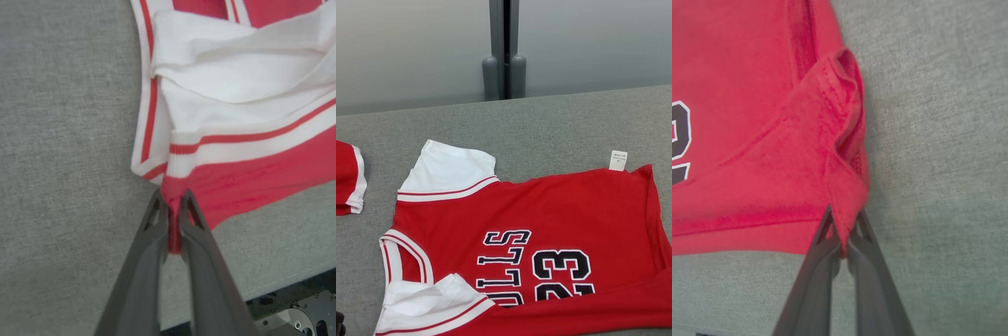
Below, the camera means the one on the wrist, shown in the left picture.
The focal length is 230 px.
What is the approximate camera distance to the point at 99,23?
12.2 cm

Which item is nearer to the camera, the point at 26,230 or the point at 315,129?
the point at 26,230

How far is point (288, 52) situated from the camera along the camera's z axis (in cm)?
12.4

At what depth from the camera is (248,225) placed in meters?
0.135

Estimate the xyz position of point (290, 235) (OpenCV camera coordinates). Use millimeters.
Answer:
(80, 44, 143)

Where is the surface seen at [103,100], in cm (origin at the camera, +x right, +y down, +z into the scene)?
(-3.3, -3.5, 12.1)

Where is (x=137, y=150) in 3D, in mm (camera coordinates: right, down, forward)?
(-16, -9, 120)

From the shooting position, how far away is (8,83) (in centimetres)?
11.2

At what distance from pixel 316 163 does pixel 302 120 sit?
3.1 cm

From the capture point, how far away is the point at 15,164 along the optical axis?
0.364 feet

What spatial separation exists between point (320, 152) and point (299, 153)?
18 mm

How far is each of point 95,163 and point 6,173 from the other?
4.1cm

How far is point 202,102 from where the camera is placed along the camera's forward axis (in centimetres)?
11.6

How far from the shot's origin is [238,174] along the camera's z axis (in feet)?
0.422

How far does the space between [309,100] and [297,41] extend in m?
0.033

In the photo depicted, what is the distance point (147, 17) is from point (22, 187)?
10.7 cm

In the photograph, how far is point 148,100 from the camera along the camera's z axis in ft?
0.398

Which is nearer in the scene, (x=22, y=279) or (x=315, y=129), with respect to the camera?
(x=22, y=279)

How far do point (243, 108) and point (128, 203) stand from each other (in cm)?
7.9

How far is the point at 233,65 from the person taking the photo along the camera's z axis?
122 mm
